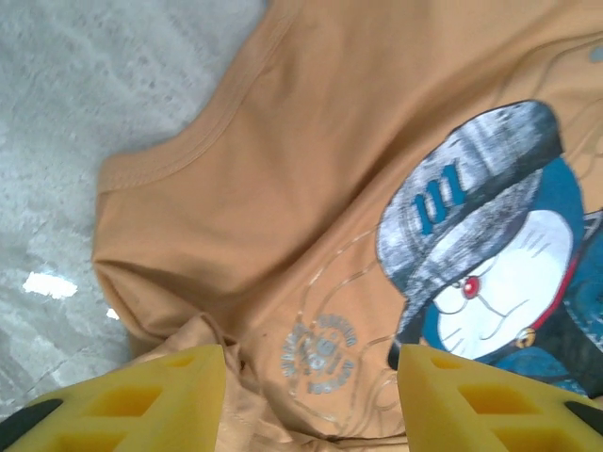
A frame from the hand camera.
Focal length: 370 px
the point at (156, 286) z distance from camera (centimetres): 16.5
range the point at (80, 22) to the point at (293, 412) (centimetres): 21.6
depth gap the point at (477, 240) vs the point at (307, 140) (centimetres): 3.9
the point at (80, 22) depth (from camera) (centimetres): 14.8
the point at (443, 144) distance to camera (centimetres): 20.2
